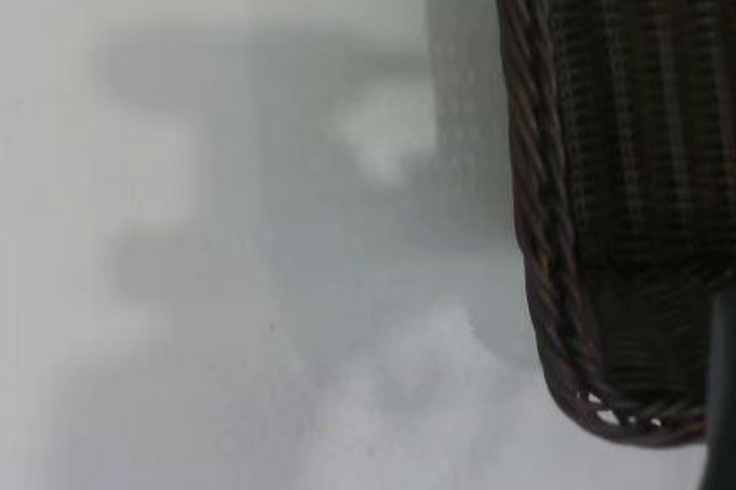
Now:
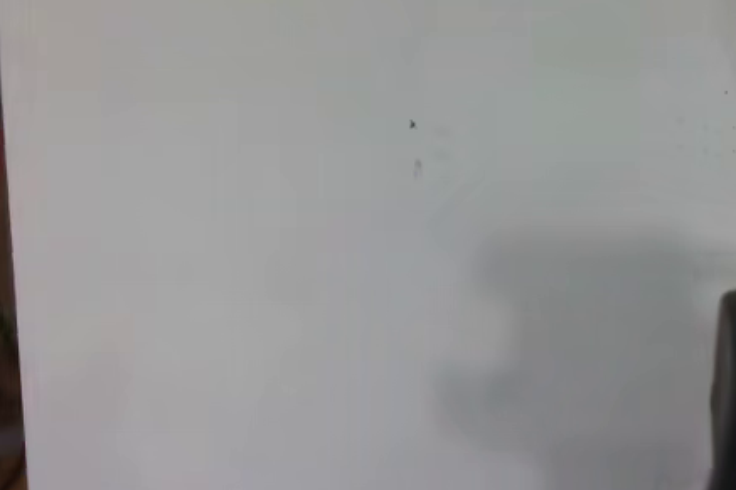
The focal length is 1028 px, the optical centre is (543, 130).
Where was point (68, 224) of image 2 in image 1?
out of view
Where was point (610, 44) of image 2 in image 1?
[105, 268]
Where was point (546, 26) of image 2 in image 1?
[7, 243]
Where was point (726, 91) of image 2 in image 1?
[268, 326]
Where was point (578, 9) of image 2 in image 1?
[57, 219]
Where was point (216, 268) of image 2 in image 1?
out of view
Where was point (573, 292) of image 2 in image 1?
out of view
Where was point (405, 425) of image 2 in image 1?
out of view
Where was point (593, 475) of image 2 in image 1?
out of view
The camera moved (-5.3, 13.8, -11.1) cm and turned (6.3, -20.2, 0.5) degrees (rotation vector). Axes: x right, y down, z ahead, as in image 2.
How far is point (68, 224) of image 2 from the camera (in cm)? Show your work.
Match in image 1: out of view, so can't triangulate
Estimated depth: about 53.3 cm
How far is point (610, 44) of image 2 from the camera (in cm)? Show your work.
Match in image 1: (105, 268)
Lens distortion: small
Without the rotation = (105, 268) rotated by (-6.3, 20.2, -0.5) degrees = (489, 373)
Disparity in y = 373 - 44 = 329 px
Pixels from centre = 373 - 130 = 243 px
Depth = (focal length * move down - pixels from centre * move ahead) / disparity = (1028 * 13.8 - 243 * (-11.1)) / 329 = (14186.4 - (-2697.3)) / 329 = 16883.7 / 329 = 51.3 cm
